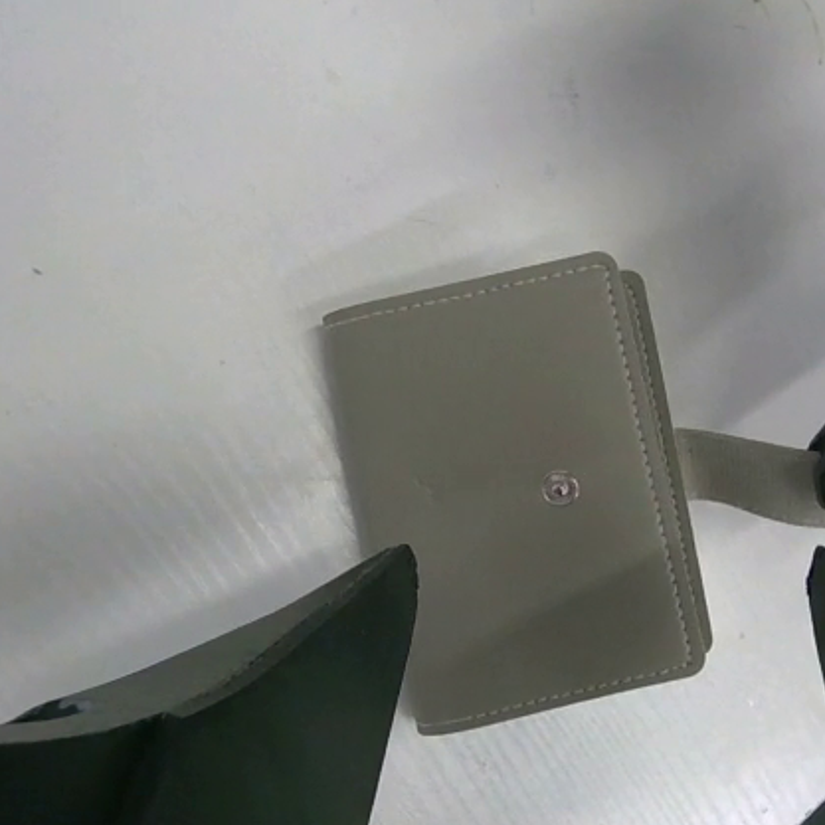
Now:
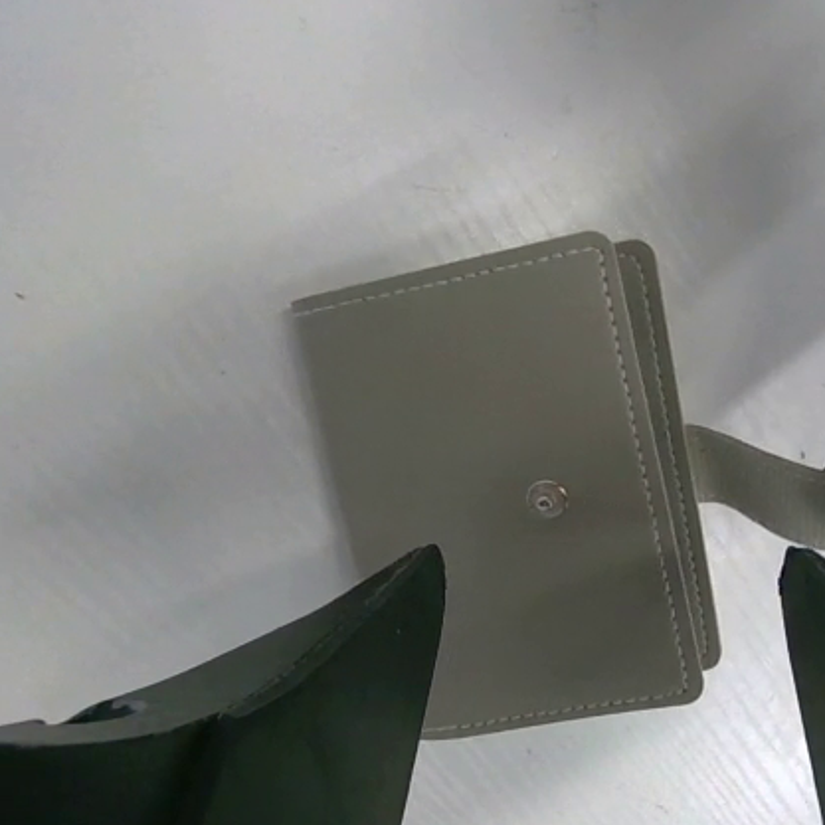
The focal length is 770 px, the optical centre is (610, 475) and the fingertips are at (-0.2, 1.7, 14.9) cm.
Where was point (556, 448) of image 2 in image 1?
[568, 441]
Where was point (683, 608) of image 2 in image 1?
[684, 584]
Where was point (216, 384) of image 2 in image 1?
[245, 387]
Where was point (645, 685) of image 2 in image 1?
[652, 661]
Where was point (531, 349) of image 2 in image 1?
[543, 349]
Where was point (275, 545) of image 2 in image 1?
[294, 539]
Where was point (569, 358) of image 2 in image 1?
[578, 359]
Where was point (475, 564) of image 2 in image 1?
[494, 549]
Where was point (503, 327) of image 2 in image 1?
[519, 330]
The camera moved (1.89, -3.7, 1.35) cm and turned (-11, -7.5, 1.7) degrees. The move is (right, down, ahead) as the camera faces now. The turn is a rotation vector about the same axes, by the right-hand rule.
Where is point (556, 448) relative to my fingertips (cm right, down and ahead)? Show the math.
Match in image 1: (568, 441)
Lens distortion: small
Without the rotation = (568, 441) rotated by (11, 7.5, -1.7) degrees = (666, 289)
Parallax in y = 289 - 448 = -159 px
Pixels from centre = 289 - 475 = -186 px
Depth = (focal length * move down - pixels from centre * move ahead) / parallax = (770 * (-3.7) - (-186) * 1.35) / (-159) = (-2849 - (-251.1)) / (-159) = -2597.9 / (-159) = 16.3 cm
Right of the camera = (x - centre x) * depth / focal length = (556 - 610) * 16.3 / 770 = -1.1 cm
Down from the camera = (y - centre y) * depth / focal length = (448 - 475) * 16.3 / 770 = -0.6 cm
From the fingertips = (right, down, depth) - fingertips = (-1.1, -0.6, 16.3) - (-0.2, 1.7, 14.9) = (-0.9, -2.3, 1.4) cm
Would the fingertips close on that exact spot? no
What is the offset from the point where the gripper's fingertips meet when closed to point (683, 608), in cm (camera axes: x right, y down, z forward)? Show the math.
Match in image 1: (684, 584)
Lens distortion: small
Without the rotation = (684, 584) rotated by (11, 7.5, -1.7) degrees = (788, 432)
Parallax in y = 432 - 608 = -176 px
Pixels from centre = 432 - 475 = -43 px
Depth = (focal length * move down - pixels from centre * move ahead) / parallax = (770 * (-3.7) - (-43) * 1.35) / (-176) = (-2849 - (-58.05)) / (-176) = -2790.95 / (-176) = 15.9 cm
Right of the camera = (x - centre x) * depth / focal length = (683 - 610) * 15.9 / 770 = 1.5 cm
Down from the camera = (y - centre y) * depth / focal length = (608 - 475) * 15.9 / 770 = 2.7 cm
From the fingertips = (right, down, depth) - fingertips = (1.5, 2.7, 15.9) - (-0.2, 1.7, 14.9) = (1.7, 1.0, 1.0) cm
Would the fingertips close on that exact spot? maybe
